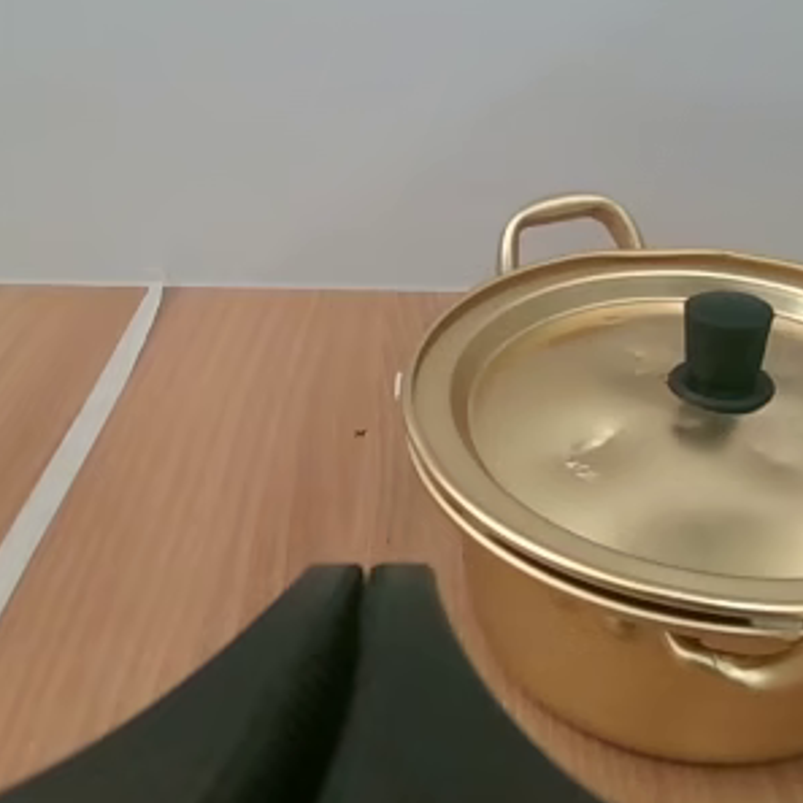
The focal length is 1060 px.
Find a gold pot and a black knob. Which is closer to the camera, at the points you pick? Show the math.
Gold pot: pixel (736, 620), depth ~ 21.9 cm
Black knob: pixel (723, 355), depth ~ 27.3 cm
Compare the depths: 21.9 < 27.3
Closer: gold pot
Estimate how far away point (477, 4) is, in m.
0.436
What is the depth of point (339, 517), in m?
0.358
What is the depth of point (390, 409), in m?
0.417
